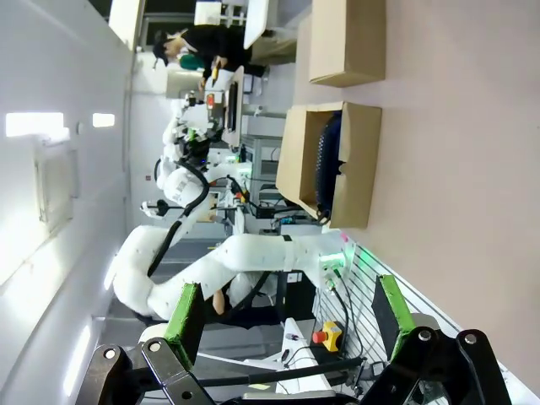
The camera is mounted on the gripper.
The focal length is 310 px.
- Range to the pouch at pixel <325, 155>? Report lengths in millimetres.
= 592
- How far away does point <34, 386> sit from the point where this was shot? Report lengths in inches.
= 63.5
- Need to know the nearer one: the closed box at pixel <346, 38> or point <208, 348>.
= closed box at pixel <346, 38>
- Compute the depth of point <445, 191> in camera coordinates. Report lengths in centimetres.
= 39.6
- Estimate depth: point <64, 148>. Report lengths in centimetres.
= 259.2
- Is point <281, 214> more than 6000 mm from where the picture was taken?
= no
